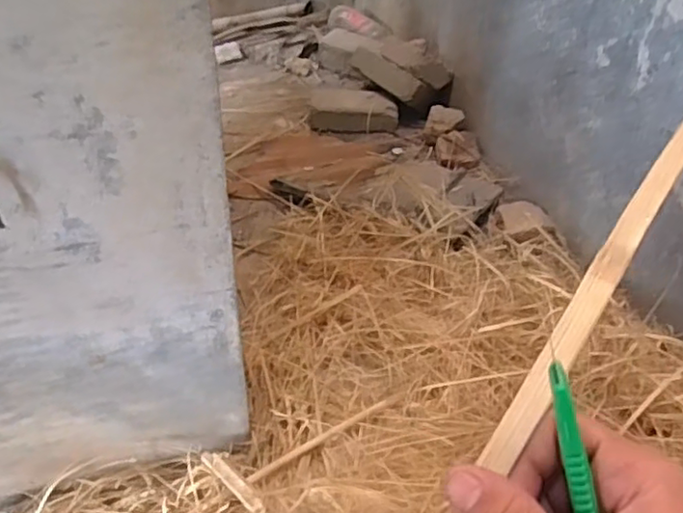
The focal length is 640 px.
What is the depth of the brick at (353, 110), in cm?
151.7
